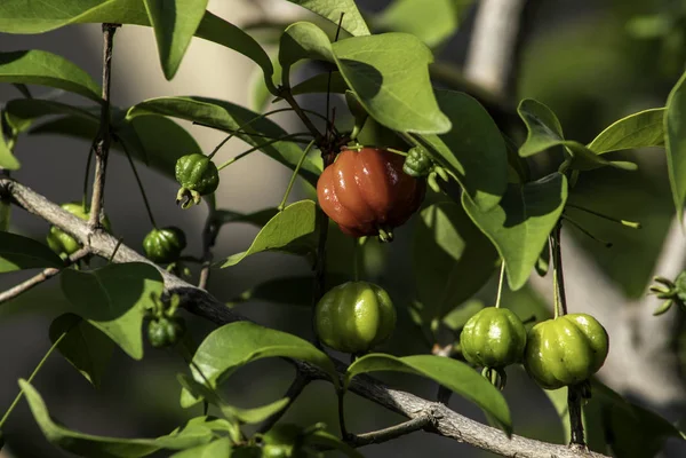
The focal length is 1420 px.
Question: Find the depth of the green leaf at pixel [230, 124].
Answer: Around 341 mm

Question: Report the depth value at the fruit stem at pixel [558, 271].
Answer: Around 322 mm

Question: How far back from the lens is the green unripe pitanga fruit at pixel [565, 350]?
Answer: Around 314 mm

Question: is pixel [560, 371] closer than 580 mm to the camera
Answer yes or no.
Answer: Yes

